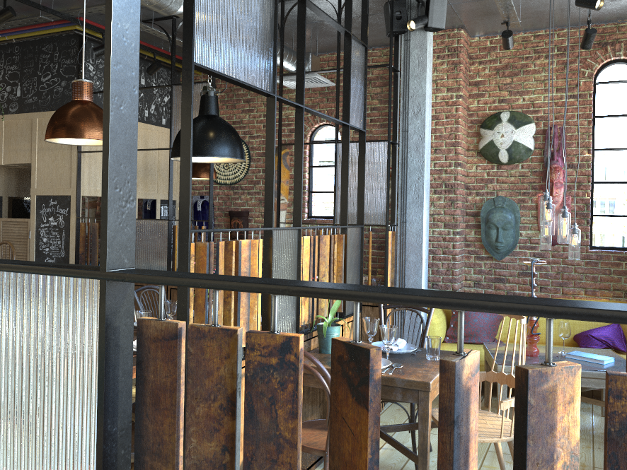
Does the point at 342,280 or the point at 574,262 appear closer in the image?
the point at 342,280

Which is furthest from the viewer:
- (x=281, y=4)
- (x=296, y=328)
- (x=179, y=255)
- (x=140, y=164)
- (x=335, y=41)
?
(x=140, y=164)

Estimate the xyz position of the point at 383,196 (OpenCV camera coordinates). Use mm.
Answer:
(547, -301, 4926)

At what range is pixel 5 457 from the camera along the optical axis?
0.79 meters

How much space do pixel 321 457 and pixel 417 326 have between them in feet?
5.33

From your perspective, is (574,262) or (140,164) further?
(140,164)

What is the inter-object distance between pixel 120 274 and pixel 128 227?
7cm

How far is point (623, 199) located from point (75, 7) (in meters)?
5.32

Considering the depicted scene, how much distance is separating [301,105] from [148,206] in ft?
14.2

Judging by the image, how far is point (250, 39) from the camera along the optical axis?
2852 millimetres

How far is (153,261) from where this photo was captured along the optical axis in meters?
5.83

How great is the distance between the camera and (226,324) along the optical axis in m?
2.77

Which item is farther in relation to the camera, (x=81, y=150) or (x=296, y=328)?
(x=81, y=150)

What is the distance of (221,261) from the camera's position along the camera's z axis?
269 centimetres

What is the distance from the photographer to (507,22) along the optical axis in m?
5.40

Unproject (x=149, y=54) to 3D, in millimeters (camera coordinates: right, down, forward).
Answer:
(-1799, -1978, 6672)

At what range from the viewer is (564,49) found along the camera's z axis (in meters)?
6.02

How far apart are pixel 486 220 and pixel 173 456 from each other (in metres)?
5.88

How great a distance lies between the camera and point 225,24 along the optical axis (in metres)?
2.65

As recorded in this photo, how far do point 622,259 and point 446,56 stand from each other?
2.47m

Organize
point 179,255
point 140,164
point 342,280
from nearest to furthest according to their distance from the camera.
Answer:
point 179,255, point 342,280, point 140,164

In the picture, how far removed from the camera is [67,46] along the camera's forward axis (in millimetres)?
6204

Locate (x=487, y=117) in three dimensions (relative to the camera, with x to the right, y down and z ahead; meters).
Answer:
(1.71, -1.16, 6.23)
